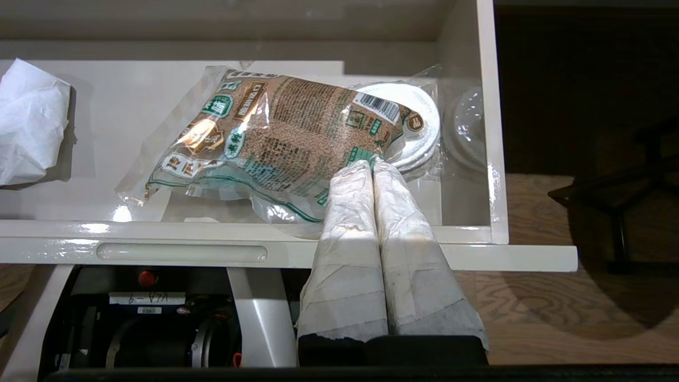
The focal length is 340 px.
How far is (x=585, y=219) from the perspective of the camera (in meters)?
0.804

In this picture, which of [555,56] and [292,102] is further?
[555,56]

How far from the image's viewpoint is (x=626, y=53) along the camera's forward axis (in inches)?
33.92

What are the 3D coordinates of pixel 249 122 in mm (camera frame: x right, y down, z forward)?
(-71, -55, 267)

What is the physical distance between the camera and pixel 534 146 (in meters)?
0.825

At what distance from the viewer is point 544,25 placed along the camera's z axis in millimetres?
875

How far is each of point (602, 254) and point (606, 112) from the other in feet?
1.138

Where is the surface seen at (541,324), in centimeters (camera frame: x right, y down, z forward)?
(45.2, 29.4, 77.1)

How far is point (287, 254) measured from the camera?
191mm

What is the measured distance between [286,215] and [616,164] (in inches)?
36.21

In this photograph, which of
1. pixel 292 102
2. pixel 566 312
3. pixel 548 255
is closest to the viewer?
pixel 548 255

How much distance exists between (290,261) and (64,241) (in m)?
0.135

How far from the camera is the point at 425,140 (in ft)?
0.987

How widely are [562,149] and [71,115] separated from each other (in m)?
0.938

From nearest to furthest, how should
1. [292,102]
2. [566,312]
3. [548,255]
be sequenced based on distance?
1. [548,255]
2. [292,102]
3. [566,312]

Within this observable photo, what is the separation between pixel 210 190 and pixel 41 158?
0.172 metres

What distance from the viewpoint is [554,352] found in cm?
76.2

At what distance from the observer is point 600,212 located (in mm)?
807

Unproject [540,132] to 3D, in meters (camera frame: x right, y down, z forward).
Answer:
(0.485, -0.148, 0.830)

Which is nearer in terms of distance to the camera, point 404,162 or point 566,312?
point 404,162

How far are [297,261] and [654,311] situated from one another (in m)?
0.961

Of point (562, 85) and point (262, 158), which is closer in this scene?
point (262, 158)

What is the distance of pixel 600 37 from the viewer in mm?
870
